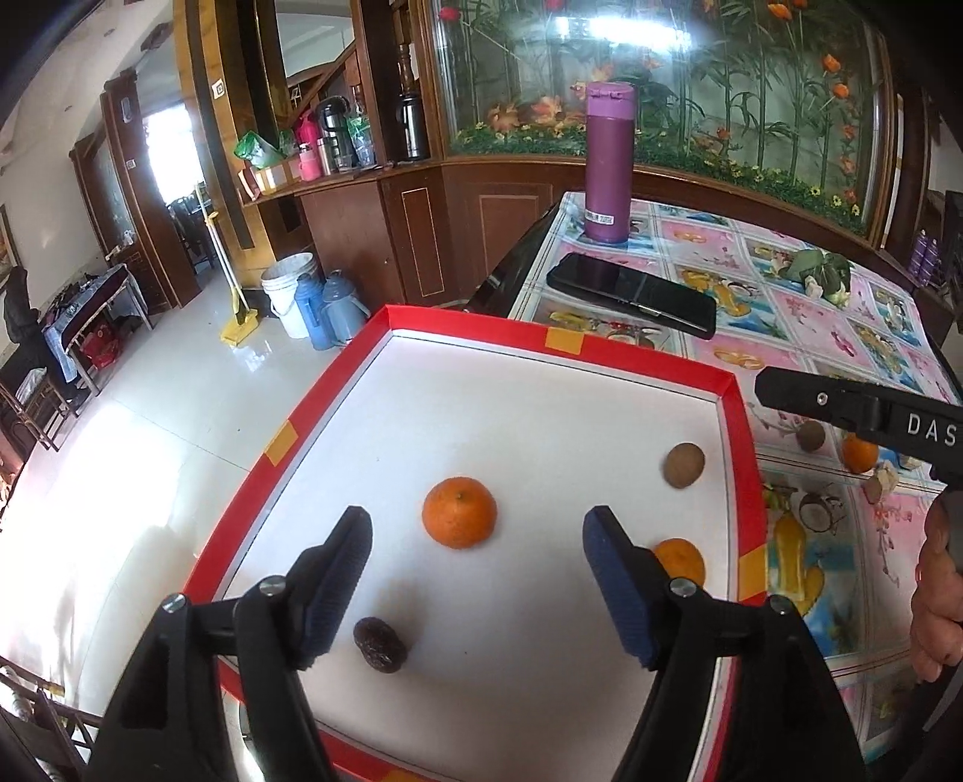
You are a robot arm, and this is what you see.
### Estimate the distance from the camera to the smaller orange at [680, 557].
Around 13.4 centimetres.

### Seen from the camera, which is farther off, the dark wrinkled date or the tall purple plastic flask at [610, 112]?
The tall purple plastic flask.

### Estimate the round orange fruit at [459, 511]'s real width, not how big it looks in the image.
Around 3.3 centimetres.

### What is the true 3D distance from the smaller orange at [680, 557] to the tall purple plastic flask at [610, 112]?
Around 45.6 centimetres.

